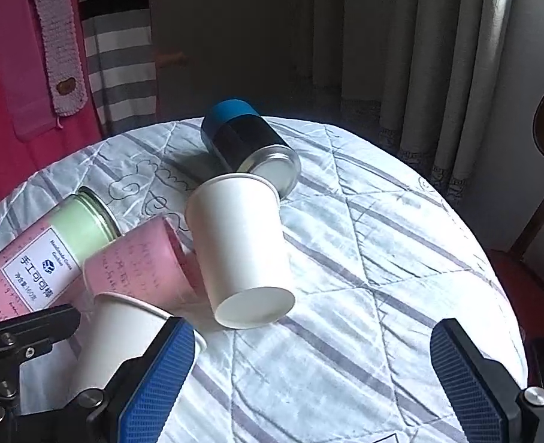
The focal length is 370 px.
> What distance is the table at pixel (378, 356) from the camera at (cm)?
21.4 cm
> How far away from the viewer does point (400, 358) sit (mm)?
211 mm
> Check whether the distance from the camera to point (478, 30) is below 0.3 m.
no
